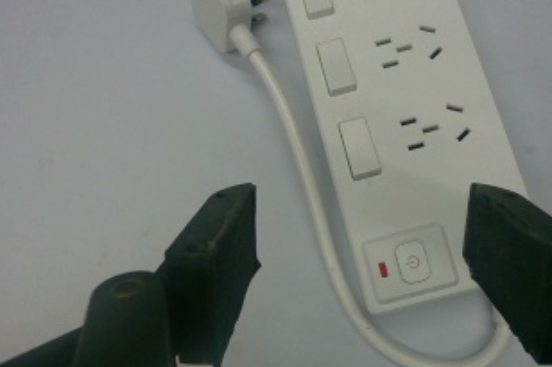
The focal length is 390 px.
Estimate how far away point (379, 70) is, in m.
0.19
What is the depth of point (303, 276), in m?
0.20
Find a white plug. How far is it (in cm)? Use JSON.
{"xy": [223, 8], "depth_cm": 19.3}
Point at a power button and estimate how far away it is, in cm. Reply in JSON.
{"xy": [411, 262], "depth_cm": 17.4}
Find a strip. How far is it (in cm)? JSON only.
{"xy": [404, 108], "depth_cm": 18.9}
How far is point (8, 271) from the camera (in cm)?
21.5
